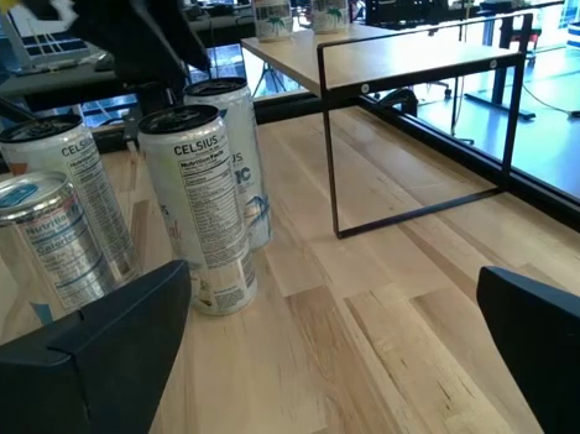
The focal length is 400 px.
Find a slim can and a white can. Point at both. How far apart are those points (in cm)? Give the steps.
Slim can: pixel (30, 210), depth ~ 22.7 cm
White can: pixel (277, 27), depth ~ 60.6 cm
Difference in the image plane ~ 30.2 cm
Depth difference = 60.6 - 22.7 = 37.9 cm
Total distance = sqrt(difference in the image plane**2 + depth difference**2) = sqrt(30.2**2 + 37.9**2) = 48.5 cm
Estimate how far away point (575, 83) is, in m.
3.548
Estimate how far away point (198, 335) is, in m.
0.306
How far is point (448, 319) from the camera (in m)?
0.296
